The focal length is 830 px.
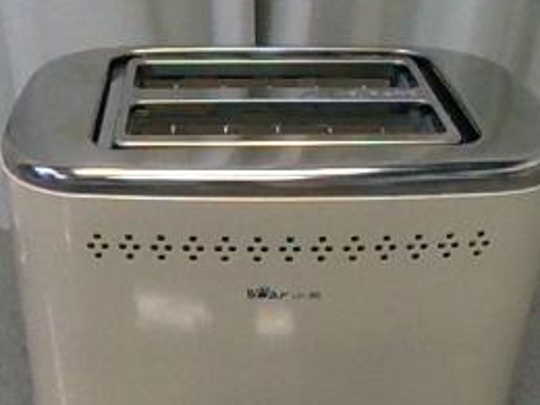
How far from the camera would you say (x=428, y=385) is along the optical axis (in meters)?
0.391

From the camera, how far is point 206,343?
368 mm

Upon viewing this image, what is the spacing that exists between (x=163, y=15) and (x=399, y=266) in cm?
29.9

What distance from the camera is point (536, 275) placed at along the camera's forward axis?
0.379 metres

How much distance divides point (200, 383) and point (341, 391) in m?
0.066

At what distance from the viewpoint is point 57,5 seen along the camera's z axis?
1.750ft

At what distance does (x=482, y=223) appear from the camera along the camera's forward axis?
0.349 meters

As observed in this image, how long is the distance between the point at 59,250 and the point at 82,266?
0.012 m

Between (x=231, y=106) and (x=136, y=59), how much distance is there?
0.073 metres

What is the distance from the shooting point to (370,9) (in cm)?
60.2

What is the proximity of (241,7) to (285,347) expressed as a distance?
27.3 centimetres

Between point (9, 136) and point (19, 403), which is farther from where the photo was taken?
point (19, 403)

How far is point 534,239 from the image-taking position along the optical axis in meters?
0.363

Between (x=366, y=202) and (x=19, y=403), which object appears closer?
(x=366, y=202)

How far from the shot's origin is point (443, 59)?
454mm

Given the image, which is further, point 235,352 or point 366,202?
point 235,352

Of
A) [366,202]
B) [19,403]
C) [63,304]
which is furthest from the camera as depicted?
[19,403]

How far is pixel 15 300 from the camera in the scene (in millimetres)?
544

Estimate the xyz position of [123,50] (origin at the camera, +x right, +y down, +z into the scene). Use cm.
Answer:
(-7.8, -8.1, 43.7)

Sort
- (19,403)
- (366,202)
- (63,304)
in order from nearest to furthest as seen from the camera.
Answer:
(366,202), (63,304), (19,403)

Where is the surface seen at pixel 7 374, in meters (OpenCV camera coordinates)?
(-0.158, 0.104, 0.481)

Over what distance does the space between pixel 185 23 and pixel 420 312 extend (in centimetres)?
30.2

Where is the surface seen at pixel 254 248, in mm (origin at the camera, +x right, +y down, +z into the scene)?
(-7, 19, 342)
